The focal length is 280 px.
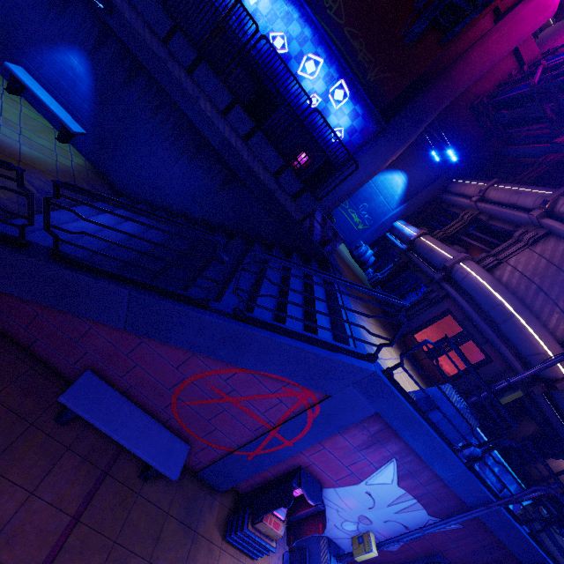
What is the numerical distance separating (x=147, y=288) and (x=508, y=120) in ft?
77.0

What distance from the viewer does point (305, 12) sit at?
1290cm

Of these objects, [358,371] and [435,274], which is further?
[435,274]

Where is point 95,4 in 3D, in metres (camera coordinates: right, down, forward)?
(-5.03, -7.48, 7.61)

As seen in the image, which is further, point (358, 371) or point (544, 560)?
point (544, 560)

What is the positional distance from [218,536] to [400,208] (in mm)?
21963

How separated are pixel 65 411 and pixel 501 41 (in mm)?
23095

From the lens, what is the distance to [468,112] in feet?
63.9

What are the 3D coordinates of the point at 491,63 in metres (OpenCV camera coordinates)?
(11.16, -11.63, 15.04)

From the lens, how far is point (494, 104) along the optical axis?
1777 cm

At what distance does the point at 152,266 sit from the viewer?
6.58m

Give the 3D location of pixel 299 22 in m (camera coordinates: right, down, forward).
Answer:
(0.80, -12.01, 13.05)

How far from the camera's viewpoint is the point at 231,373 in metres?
5.02

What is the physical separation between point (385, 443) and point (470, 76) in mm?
18979

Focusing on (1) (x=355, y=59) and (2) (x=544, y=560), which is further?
(1) (x=355, y=59)

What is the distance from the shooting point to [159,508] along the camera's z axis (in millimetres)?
5254

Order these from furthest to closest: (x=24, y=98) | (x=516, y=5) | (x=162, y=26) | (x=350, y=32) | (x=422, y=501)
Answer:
(x=516, y=5), (x=350, y=32), (x=24, y=98), (x=162, y=26), (x=422, y=501)

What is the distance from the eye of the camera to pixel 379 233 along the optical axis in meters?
22.6

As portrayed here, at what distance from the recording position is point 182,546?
5172mm

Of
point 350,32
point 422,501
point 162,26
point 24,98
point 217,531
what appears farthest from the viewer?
point 350,32

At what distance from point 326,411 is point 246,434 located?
1.71m

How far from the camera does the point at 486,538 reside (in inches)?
268

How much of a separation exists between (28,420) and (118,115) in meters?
9.15
